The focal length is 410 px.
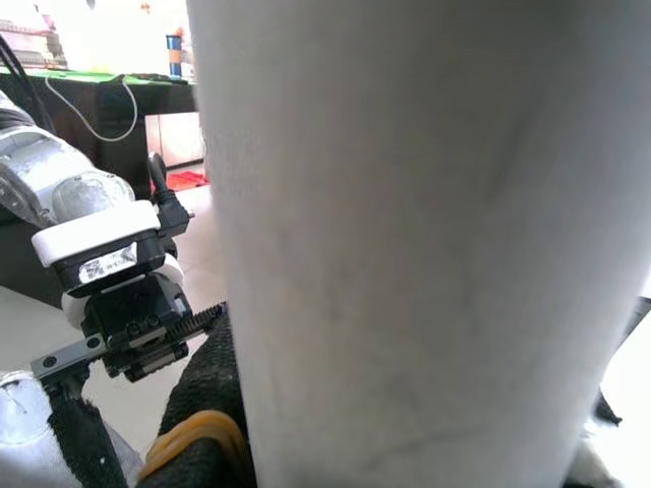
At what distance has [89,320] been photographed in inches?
8.30

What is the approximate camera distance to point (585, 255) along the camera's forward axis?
5.6 cm

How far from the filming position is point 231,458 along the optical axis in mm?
64

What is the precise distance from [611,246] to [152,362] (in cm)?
22.5

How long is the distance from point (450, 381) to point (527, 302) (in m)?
0.014

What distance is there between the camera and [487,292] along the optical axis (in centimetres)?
4.7

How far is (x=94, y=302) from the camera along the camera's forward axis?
203 millimetres

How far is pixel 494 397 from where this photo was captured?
0.052m

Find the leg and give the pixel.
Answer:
[428, 233]

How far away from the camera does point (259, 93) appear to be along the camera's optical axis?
2.31 inches

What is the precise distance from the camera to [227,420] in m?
0.066

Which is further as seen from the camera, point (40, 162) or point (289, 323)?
point (40, 162)

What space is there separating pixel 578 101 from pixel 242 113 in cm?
4.6

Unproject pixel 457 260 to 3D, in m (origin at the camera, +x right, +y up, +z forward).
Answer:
(0.015, -0.003, 0.046)

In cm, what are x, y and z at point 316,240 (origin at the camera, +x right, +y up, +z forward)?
(-0.2, 0.0, 6.2)

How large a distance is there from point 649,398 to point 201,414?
23.4cm
